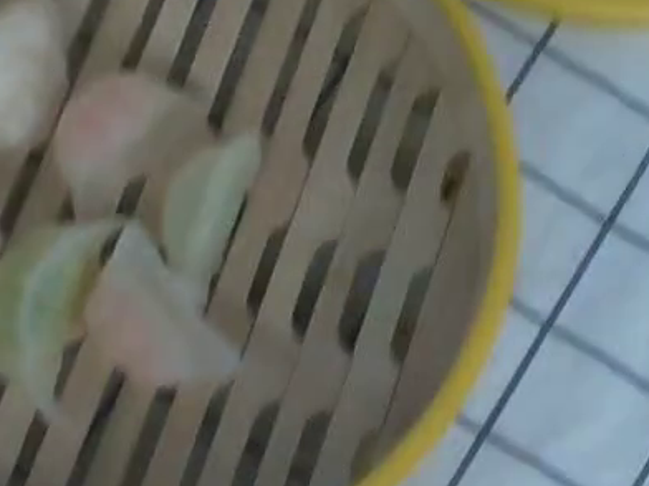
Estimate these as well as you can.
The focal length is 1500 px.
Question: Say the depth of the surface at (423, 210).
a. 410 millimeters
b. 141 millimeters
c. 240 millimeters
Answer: a

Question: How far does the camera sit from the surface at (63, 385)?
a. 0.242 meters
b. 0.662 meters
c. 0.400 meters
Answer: c

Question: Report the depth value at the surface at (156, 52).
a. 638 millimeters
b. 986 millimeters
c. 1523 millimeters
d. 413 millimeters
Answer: d

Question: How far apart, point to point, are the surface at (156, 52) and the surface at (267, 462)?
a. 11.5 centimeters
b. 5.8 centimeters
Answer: a

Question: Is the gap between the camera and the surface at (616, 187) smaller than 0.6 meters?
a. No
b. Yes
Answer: b

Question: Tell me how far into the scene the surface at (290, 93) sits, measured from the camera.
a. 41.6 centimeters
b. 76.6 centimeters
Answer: a

